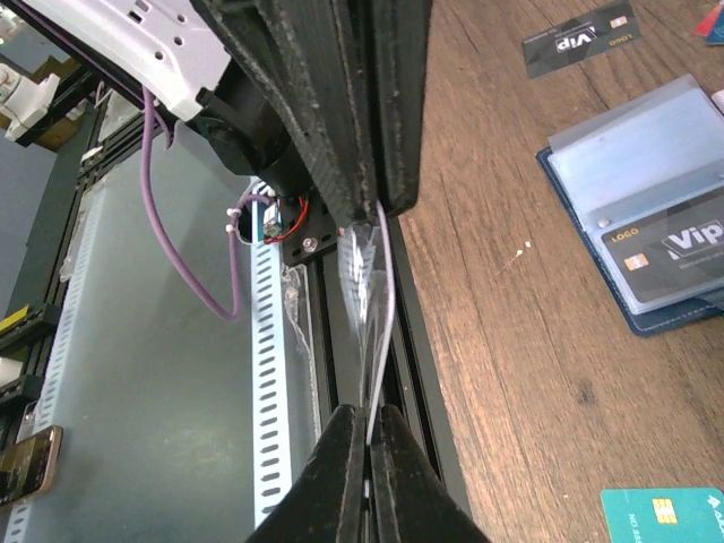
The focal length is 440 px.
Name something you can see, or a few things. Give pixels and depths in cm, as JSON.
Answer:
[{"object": "black VIP card", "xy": [679, 255], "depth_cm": 25.7}]

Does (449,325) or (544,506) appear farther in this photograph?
(449,325)

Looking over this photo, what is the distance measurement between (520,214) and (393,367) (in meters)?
0.151

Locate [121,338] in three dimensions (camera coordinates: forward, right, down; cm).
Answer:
(54.4, -29.6, 8.4)

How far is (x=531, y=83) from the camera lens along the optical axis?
379mm

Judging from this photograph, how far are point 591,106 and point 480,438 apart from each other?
0.262 m

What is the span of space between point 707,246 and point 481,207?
0.150 m

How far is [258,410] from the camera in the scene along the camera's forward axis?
0.385 metres

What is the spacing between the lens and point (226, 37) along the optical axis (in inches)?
3.93

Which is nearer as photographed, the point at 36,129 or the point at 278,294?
the point at 278,294

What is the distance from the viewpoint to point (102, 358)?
21.61 inches

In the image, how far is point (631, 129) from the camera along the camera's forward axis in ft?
0.961

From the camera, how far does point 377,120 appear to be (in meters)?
0.080

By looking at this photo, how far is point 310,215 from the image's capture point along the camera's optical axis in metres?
0.441

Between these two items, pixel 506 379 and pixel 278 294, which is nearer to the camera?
pixel 506 379

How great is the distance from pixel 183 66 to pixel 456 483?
347mm

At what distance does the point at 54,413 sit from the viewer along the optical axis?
55.3 centimetres

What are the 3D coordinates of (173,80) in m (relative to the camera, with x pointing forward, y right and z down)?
(0.324, -0.138, -0.141)
